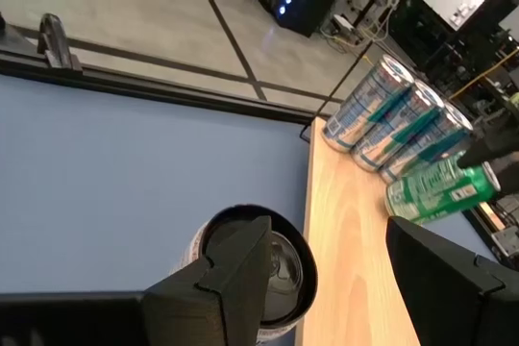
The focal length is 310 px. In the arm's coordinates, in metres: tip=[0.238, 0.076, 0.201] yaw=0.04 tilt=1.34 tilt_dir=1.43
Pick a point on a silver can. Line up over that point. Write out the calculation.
Silver can: pixel (287, 273)
Going straight down, the gripper lands at: (275, 276)
Gap right in the image ≈ 0.005 m
Gap up in the image ≈ 0.004 m
Image right, in the arm's axes = (cos(yaw), sin(yaw)) = (cos(0.04), sin(0.04)) = (0.999, 0.040)
Image up, in the arm's axes = (-sin(yaw), cos(yaw)) = (-0.040, 0.999)
Move = gap right × image right + gap up × image up = 0.005 × (0.999, 0.040) + 0.004 × (-0.040, 0.999) = (0.005, 0.004) m
Target = tip + move = (0.238, 0.076) + (0.005, 0.004) = (0.243, 0.080) m
Distance to move = √(0.005² + 0.004²) = 0.006 m
Lined up before moving (within 0.02 m)? 0.006 < 0.02, so yes
